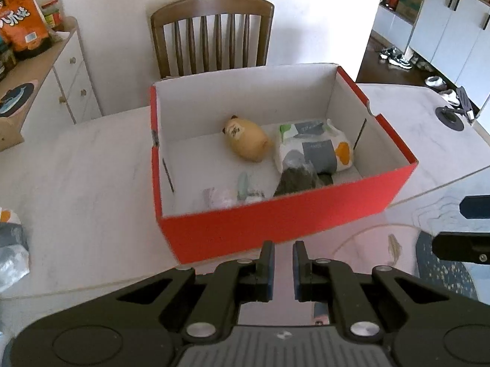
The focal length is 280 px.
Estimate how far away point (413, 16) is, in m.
2.110
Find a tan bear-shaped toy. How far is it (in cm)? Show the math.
Location: (247, 137)
Endpoints: (229, 119), (263, 158)
Apparent span = sqrt((263 - 229)**2 + (158 - 119)**2) = 52 px
True span ~ 7.4 cm
Depth = focal length * true span / apparent span = 280 * 7.4 / 52 = 39.8 cm
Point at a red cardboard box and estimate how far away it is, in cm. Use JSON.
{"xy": [286, 221], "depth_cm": 28.3}
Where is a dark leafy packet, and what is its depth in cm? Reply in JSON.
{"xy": [297, 180], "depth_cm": 34.6}
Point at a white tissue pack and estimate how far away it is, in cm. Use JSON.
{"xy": [315, 150], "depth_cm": 37.6}
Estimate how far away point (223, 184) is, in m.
0.370
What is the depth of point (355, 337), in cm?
5.6
